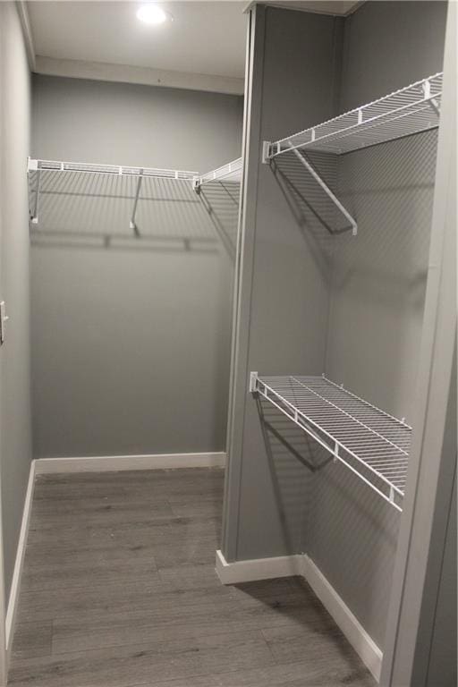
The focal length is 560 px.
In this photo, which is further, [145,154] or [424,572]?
[145,154]

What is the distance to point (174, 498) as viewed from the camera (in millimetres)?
3156

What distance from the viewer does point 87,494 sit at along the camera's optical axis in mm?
3137

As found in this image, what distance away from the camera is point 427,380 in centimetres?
104

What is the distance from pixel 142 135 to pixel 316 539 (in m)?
2.37

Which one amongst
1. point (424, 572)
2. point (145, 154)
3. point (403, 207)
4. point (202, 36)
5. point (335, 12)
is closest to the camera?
point (424, 572)

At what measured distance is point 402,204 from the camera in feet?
5.83

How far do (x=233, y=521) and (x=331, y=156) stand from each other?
5.10 ft

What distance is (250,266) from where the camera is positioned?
7.20ft

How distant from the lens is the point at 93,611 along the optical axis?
2.16 m

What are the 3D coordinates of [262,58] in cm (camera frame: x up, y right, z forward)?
(107, 13, 209)

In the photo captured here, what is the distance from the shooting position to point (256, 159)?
84.7 inches

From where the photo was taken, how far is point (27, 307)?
2824 mm

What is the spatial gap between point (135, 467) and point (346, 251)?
204 centimetres

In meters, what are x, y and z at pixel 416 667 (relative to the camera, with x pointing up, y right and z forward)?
(-0.62, 0.36, 1.06)

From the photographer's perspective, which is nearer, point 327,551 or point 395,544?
point 395,544

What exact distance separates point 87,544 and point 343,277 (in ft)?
5.63

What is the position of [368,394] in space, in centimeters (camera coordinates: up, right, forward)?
(-19, 50, 200)

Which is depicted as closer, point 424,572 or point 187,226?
point 424,572

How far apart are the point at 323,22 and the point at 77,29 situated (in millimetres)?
1151

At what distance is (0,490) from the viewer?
1727 millimetres

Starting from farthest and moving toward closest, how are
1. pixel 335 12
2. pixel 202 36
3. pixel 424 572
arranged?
pixel 202 36 → pixel 335 12 → pixel 424 572

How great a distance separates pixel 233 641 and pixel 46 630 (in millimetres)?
688
